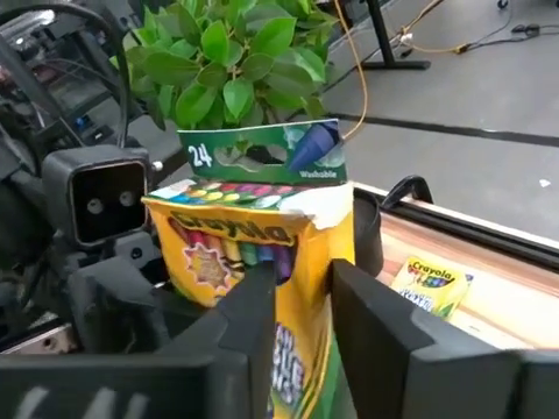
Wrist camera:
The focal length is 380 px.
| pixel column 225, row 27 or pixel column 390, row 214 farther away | pixel column 390, row 214 |
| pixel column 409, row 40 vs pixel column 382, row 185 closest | pixel column 382, row 185 |
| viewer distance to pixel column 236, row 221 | 0.12 m |
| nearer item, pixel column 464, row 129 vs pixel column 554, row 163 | pixel column 554, row 163 |
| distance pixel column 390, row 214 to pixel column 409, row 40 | 3.41 m |
